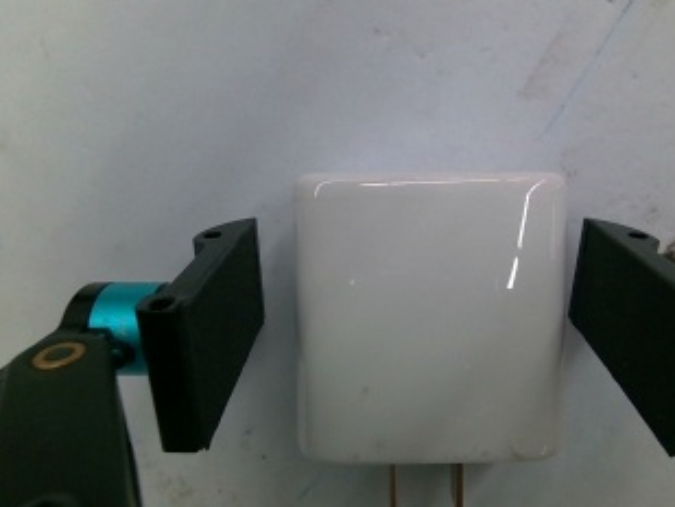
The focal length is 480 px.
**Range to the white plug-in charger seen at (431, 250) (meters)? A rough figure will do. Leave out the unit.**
0.08

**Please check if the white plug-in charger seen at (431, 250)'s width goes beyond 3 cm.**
yes

